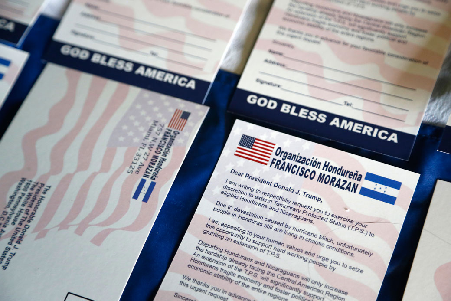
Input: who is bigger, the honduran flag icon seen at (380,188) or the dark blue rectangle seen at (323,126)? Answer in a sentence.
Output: The larger object between the honduran flag icon seen at (380,188) and the dark blue rectangle seen at (323,126) turns out to be the dark blue rectangle.
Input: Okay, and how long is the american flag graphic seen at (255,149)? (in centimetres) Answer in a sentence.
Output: The longest measurement of the american flag graphic seen at (255,149) is around 1.9 cm.
